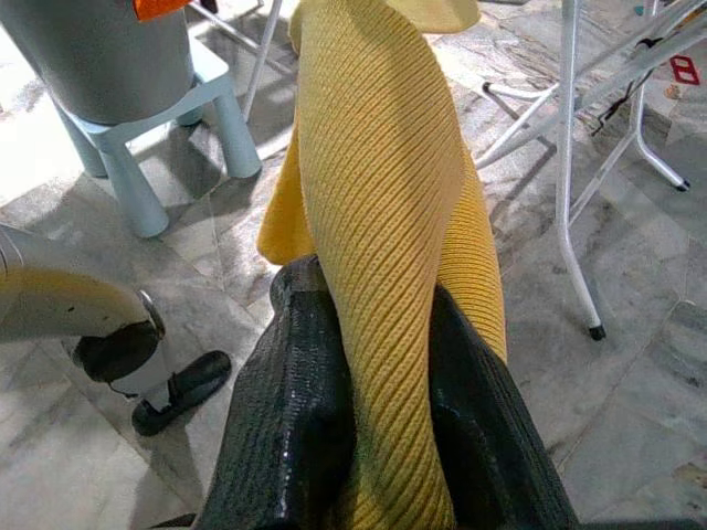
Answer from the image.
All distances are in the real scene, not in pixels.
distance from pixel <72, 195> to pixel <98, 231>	5.2 in.
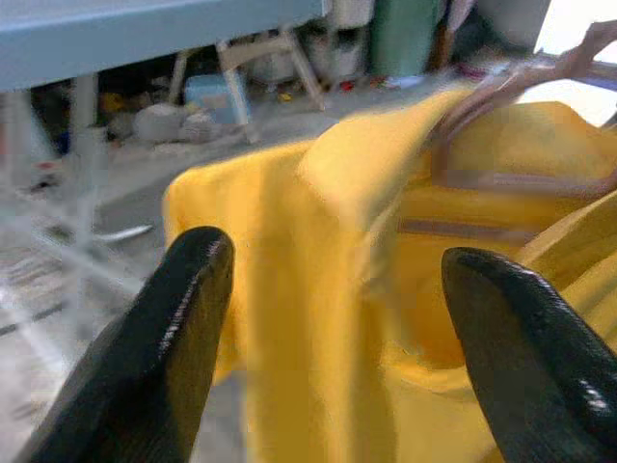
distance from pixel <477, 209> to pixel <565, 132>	2.2 in.
